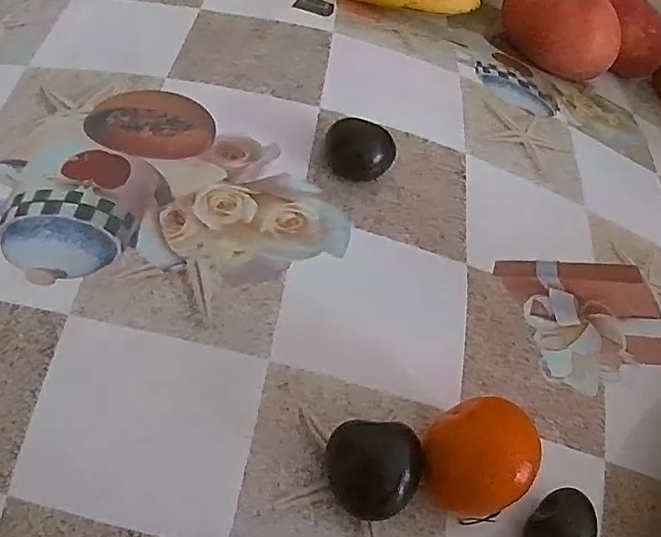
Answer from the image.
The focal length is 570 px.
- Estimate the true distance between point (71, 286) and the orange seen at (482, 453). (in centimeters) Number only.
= 13.7
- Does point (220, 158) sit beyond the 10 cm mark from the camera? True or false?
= True
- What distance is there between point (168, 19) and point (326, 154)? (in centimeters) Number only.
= 11.6
